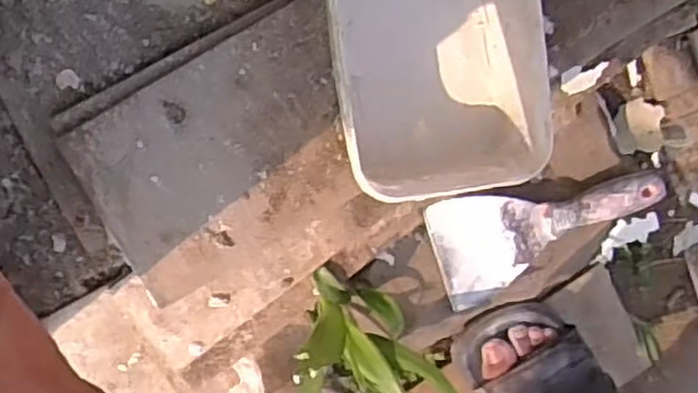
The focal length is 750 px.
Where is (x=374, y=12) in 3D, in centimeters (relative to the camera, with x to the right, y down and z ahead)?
(1.8, -14.0, 57.0)

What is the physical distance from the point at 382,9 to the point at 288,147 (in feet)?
0.418

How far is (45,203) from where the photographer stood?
59.2 centimetres

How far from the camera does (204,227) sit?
568 millimetres

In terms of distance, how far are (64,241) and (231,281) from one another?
143mm

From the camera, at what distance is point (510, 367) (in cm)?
71.7

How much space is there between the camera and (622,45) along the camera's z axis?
0.646 metres

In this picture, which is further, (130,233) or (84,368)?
(84,368)

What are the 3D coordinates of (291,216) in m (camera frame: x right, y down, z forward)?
(-0.045, 0.015, 0.578)

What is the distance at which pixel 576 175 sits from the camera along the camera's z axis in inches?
26.97

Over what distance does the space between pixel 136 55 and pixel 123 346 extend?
250 millimetres

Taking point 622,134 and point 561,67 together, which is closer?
point 561,67

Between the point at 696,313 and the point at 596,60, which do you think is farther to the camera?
the point at 696,313

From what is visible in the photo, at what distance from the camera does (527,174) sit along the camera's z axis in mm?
520

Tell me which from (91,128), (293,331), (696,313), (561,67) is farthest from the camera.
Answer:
(696,313)

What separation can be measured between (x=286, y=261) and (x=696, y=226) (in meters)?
0.441

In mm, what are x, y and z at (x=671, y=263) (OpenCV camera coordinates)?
(327, 68, 793)

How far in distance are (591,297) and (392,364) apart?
11.75 inches

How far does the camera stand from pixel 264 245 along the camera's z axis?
0.585 metres

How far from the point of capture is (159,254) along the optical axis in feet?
1.856

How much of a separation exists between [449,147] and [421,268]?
120 millimetres

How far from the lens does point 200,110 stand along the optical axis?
555mm

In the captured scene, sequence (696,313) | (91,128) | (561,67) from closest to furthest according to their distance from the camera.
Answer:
(91,128) → (561,67) → (696,313)
